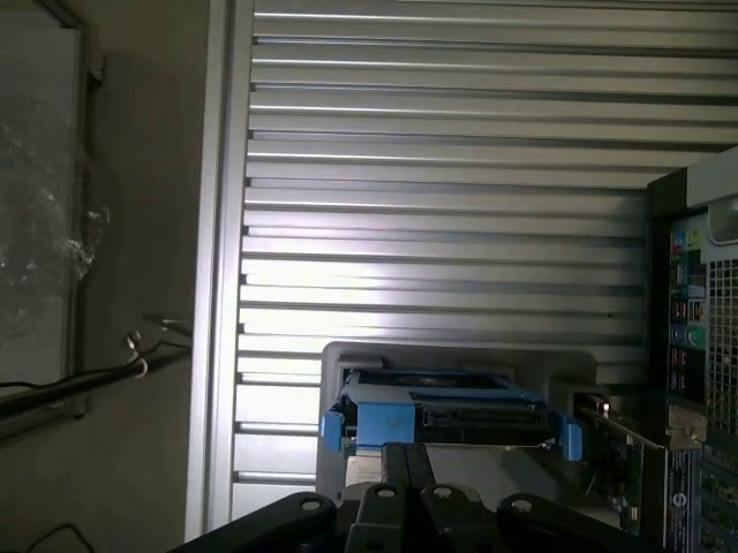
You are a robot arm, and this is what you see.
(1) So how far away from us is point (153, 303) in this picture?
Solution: I'd say 48.3 inches.
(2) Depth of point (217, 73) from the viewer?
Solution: About 14.9 inches.
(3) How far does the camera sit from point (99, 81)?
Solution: Around 50.2 inches.
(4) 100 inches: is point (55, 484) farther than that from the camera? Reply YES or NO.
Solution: NO
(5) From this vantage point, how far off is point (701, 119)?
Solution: Roughly 14.4 inches.
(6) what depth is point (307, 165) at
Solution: Its depth is about 14.7 inches.
